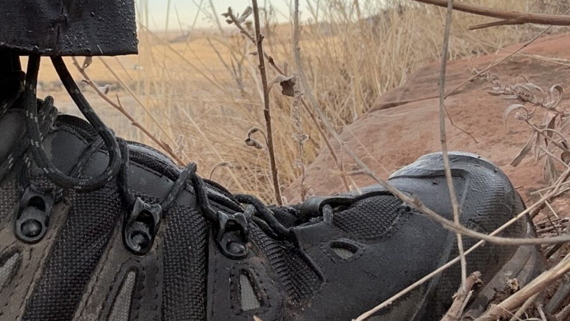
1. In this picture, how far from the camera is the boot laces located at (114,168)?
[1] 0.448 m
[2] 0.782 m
[1] 0.448 m
